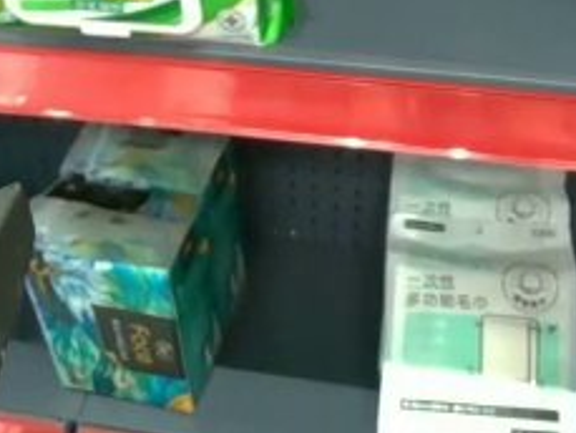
Looking through the camera, the point at (290,71) is about 0.468 metres away.
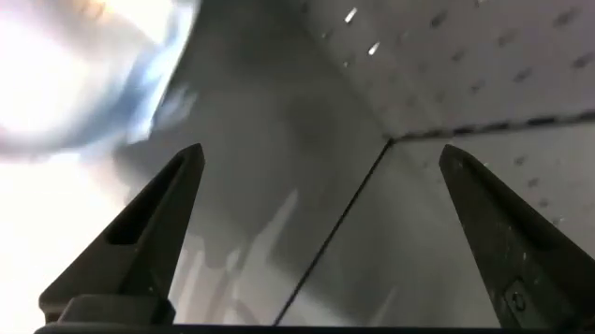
Looking through the camera, the point at (345,283) is about 0.254 metres away.
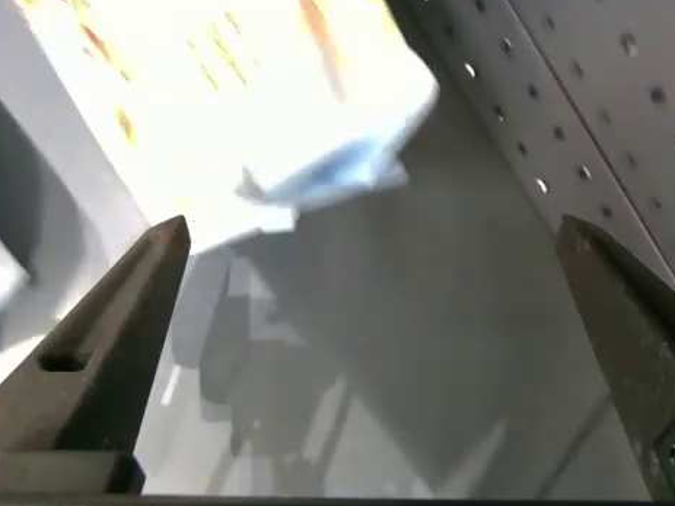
Looking through the camera, the point at (257,266) is about 0.212 metres away.
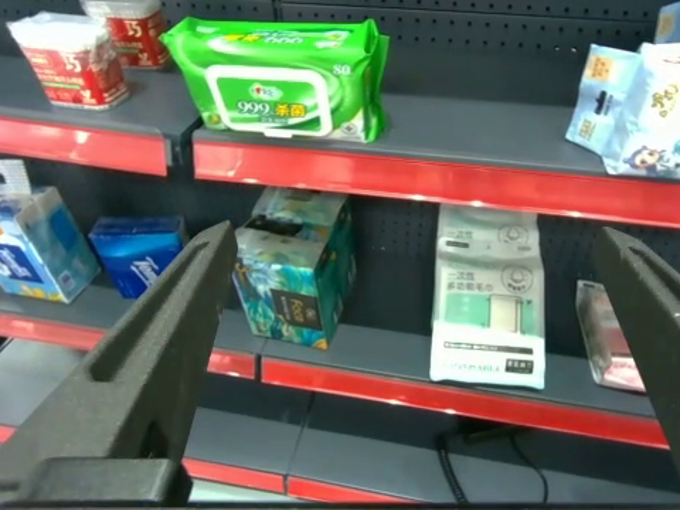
Looking through the camera, the point at (258,397) is about 1.055 metres away.
